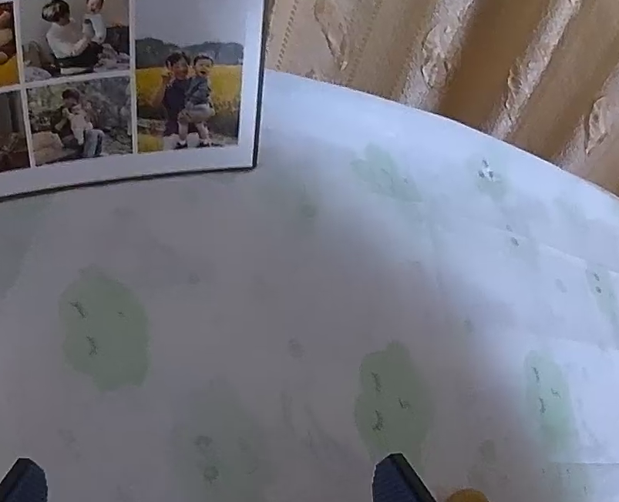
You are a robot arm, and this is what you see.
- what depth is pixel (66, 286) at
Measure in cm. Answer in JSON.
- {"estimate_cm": 22.6}
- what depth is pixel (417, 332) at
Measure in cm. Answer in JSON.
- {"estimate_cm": 27.3}
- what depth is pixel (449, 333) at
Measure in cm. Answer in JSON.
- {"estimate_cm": 28.0}
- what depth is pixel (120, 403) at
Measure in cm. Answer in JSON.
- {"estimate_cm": 19.4}
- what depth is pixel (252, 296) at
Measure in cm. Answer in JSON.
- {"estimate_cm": 25.5}
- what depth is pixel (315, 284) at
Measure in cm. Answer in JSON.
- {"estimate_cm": 27.3}
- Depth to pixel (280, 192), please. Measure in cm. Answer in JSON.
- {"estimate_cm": 31.7}
